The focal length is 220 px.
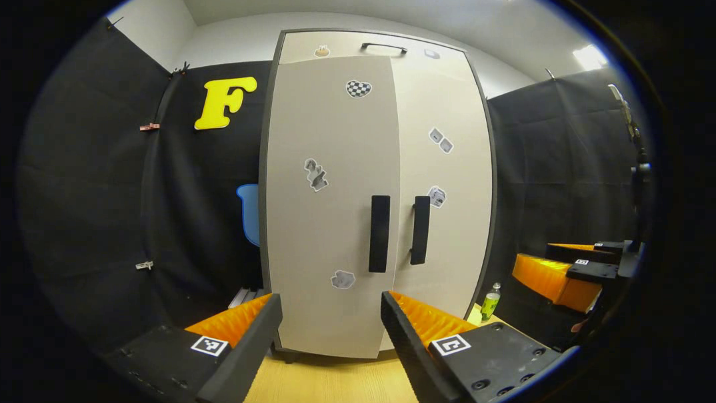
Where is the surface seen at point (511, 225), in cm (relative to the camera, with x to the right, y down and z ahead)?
(84.6, 15.0, 93.6)

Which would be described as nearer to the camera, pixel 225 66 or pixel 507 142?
pixel 225 66

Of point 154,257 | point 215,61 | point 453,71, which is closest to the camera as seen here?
point 453,71

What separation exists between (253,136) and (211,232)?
0.524m

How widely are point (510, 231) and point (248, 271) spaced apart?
4.450 ft

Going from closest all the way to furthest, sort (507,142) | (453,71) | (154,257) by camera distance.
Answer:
(453,71) < (154,257) < (507,142)

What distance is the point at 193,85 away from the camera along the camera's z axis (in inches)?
26.51

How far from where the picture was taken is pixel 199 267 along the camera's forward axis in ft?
2.442

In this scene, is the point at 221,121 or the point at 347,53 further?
the point at 221,121

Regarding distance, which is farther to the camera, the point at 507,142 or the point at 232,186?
the point at 507,142

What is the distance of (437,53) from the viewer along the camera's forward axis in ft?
1.359

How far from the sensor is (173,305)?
60.5 centimetres

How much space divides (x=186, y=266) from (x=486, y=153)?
47.23 inches

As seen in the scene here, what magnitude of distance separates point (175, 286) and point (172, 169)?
2.074 ft

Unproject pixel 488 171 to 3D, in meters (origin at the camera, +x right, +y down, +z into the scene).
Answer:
(0.288, -0.070, 0.401)

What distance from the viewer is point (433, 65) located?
16.00 inches

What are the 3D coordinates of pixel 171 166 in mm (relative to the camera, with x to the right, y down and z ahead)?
(-819, -173, 661)

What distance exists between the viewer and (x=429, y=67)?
406 mm

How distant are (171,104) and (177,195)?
1.714 feet

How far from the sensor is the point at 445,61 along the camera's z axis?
1.332 ft

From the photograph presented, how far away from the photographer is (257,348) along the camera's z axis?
0.079 meters

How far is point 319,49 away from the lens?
0.394m

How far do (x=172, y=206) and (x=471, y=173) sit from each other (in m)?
1.095
